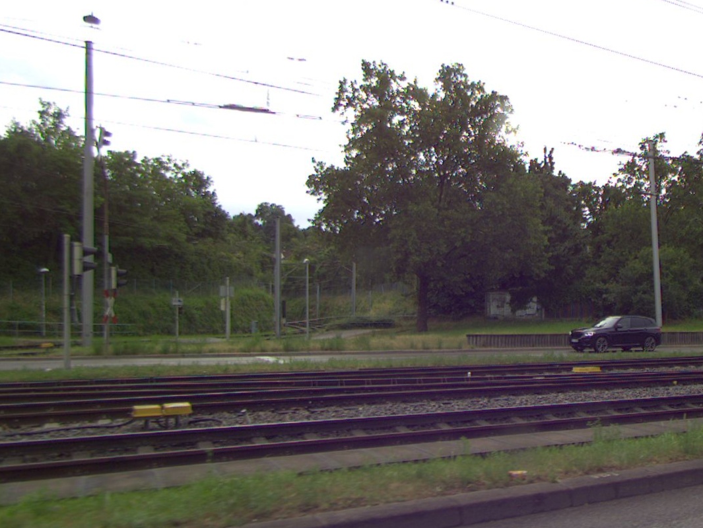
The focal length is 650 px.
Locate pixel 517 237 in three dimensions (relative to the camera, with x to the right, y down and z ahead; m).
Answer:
(9.48, -1.49, 36.19)

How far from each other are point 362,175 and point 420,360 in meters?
26.5

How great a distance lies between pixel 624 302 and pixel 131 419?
1444 inches

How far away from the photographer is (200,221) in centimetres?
7224

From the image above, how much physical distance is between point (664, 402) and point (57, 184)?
4742 centimetres

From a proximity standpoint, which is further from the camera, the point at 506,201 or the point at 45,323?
the point at 45,323

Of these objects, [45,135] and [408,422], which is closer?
[408,422]

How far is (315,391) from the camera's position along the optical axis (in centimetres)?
1132

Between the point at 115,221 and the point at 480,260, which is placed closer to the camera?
the point at 480,260

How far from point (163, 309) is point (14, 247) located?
11.5 metres

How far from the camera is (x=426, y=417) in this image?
9.49m

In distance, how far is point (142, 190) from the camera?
5675 centimetres

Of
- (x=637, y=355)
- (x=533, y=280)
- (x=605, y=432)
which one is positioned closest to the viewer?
(x=605, y=432)

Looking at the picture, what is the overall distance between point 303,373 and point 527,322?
2404 centimetres

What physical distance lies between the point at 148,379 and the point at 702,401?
10772 mm

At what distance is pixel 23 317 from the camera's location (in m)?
45.7

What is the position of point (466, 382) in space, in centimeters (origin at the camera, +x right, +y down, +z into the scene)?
(249, 246, 1379)

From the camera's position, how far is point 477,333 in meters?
30.5

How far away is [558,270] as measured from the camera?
137 ft

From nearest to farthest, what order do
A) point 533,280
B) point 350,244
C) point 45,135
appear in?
point 350,244
point 533,280
point 45,135

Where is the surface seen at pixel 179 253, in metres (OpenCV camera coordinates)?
(-15.39, -0.79, 63.97)

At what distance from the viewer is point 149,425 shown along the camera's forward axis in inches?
370

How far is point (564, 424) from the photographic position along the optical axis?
8491 millimetres
